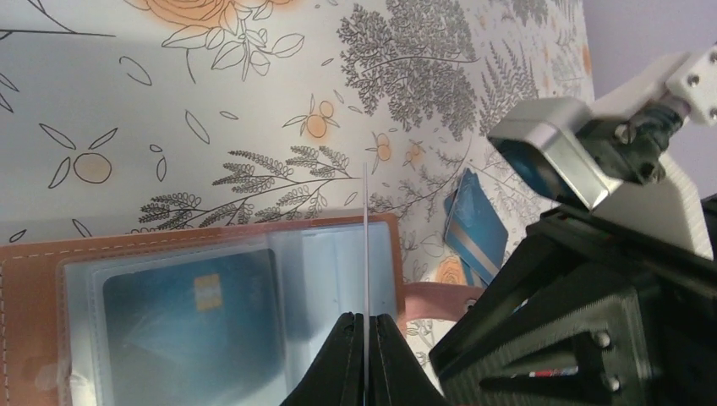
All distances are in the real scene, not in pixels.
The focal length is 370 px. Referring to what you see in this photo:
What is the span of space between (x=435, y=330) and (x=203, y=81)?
187 millimetres

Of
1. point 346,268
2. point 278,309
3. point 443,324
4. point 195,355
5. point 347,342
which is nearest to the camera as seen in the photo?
point 347,342

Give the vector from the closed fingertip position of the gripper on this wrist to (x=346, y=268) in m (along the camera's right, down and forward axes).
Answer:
(-0.008, -0.005, 0.066)

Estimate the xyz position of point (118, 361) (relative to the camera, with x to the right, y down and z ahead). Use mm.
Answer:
(-66, 44, 100)

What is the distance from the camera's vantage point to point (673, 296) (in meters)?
0.127

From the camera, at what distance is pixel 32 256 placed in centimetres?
9.3

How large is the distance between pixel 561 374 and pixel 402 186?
0.119 metres

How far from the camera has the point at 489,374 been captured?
5.79 inches

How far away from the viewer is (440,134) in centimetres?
24.4

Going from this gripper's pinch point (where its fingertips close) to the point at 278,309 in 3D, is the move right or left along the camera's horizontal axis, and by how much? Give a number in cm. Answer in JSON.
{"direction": "left", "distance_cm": 3.2}

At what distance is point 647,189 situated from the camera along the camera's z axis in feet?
0.443

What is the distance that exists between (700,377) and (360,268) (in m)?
0.127

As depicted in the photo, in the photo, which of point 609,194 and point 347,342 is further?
point 609,194

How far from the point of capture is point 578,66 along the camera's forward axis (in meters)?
0.524

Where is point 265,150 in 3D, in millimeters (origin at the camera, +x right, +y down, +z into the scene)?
(-39, -21, 149)

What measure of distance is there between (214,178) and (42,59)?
0.186 ft

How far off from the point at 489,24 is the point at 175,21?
27.1 centimetres

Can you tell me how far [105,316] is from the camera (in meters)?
0.099

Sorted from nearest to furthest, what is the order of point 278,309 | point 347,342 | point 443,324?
point 347,342
point 278,309
point 443,324

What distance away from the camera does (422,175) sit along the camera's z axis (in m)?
0.227

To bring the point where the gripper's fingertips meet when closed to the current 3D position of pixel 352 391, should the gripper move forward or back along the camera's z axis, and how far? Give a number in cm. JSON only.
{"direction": "back", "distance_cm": 3.3}

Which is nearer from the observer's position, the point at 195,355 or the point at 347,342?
the point at 347,342

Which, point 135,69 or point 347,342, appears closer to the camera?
point 347,342

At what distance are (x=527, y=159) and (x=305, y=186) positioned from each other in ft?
0.305

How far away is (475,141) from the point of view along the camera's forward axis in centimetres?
28.1

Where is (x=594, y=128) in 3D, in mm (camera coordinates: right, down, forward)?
(79, -25, 123)

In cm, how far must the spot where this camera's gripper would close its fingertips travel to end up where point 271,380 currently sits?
5.6
